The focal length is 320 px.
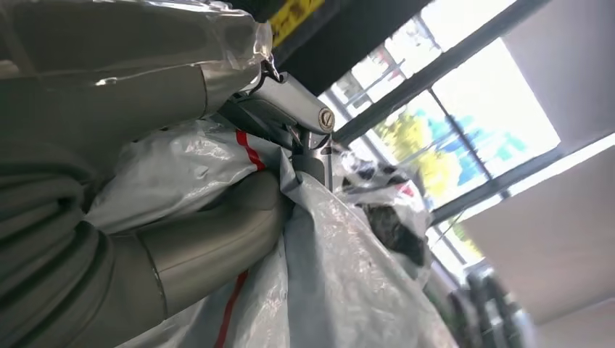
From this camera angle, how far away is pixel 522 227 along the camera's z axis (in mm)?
2149

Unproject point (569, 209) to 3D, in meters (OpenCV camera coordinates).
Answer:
(1.706, 0.217, 2.020)

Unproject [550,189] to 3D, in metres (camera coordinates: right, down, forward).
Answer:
(1.587, 0.085, 2.032)

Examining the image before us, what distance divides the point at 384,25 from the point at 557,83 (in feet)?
7.134

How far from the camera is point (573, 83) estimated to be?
1.837 meters

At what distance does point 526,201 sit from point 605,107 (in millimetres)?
695

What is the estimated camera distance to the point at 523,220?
7.009ft

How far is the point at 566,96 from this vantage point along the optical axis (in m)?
1.874

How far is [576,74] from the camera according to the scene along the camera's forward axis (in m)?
1.816

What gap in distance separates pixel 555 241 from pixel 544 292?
1.311 feet

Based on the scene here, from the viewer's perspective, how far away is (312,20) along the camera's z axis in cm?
29.2

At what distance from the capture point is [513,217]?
2.155 meters

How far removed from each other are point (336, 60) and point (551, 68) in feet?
7.104

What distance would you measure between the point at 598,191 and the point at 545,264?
0.582 meters

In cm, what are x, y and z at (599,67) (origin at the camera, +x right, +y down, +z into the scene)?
(166.1, -62.3, 177.0)

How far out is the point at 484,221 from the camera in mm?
2236

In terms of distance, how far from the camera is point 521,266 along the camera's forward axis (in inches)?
87.44
